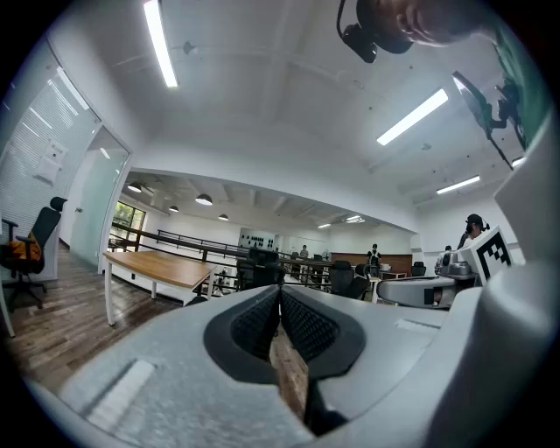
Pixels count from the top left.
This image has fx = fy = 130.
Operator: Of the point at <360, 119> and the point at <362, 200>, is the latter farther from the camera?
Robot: yep
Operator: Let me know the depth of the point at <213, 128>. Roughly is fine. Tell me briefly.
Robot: Around 2.4 m.
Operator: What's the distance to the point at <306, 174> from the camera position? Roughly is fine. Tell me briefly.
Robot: About 2.6 m.
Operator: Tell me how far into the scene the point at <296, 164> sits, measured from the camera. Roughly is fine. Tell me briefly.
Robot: Approximately 2.6 m.
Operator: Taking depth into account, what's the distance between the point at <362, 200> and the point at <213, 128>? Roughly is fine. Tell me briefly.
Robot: Somewhere around 3.8 m.
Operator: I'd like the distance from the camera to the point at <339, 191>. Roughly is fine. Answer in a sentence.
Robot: The depth is 2.7 m.
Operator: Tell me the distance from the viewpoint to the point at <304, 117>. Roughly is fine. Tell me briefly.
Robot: 2.4 m or so.
